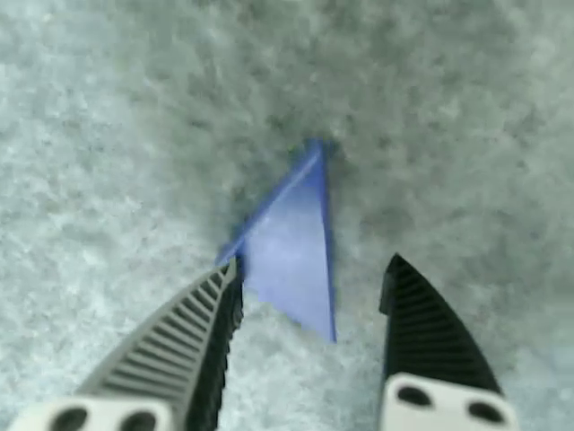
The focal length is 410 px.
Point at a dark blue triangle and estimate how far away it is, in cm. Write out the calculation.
Location: (289, 249)
Edges: (228, 242), (332, 240)
Size in pixels = sqrt((332 - 228)**2 + (242 - 240)**2) = 104 px
True size ~ 3.2 cm
Depth = focal length * true size / size in pixels = 410 * 3.2 / 104 = 12.6 cm
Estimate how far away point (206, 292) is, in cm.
10.6
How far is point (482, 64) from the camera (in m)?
0.10
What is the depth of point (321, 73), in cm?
10.0
